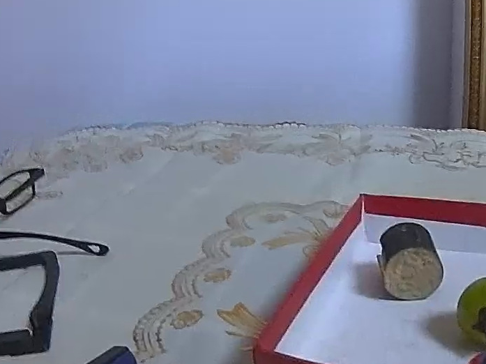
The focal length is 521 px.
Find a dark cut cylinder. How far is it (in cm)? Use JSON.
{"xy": [409, 263], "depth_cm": 27.6}
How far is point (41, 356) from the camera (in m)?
0.239
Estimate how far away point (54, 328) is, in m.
0.264
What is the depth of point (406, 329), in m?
0.260
